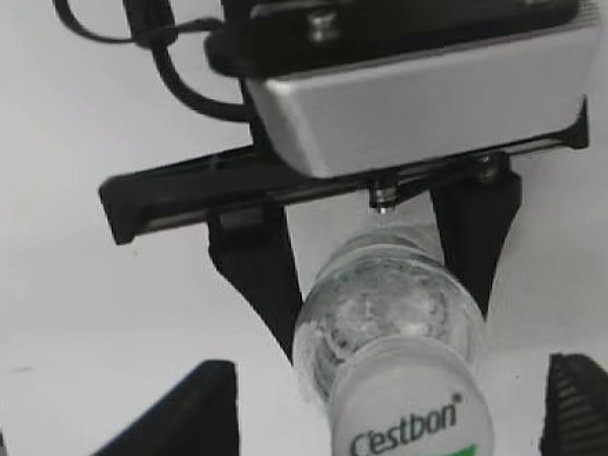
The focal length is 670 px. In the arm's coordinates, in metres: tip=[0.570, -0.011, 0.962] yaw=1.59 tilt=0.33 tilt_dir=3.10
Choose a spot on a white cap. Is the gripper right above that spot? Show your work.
White cap: at (410, 444)
Where the gripper would land: (396, 408)
Error right in the picture: about 0.002 m
Error up in the picture: about -0.007 m
Picture right, in the arm's axes = (cos(yaw), sin(yaw)) = (cos(1.59), sin(1.59)) = (-0.019, 1.000)
Picture up, in the arm's axes = (-sin(yaw), cos(yaw)) = (-1.000, -0.019)
Move = error right * picture right + error up * picture up = 0.002 * (-0.019, 1.000) + (-0.007) * (-1.000, -0.019) = (0.007, 0.002) m
Target = tip + move = (0.570, -0.011) + (0.007, 0.002) = (0.577, -0.009) m
Length of the move = sqrt(0.007^2 + 0.002^2) = 0.007 m
Lined up (within 0.02 m)? 0.007 < 0.02, so yes
